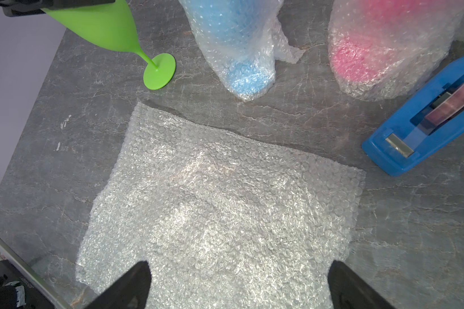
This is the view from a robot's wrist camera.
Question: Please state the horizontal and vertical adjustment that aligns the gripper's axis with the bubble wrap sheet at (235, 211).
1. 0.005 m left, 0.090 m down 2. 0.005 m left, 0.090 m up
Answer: 1

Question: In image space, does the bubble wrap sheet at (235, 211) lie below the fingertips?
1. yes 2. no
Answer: 2

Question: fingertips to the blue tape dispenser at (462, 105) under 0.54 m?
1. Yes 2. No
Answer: 1

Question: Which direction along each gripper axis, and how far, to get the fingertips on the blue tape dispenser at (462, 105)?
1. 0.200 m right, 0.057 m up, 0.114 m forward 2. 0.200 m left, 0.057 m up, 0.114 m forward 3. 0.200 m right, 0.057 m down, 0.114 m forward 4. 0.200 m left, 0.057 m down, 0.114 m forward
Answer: 1

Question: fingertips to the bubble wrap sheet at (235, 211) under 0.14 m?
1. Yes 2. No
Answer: 2

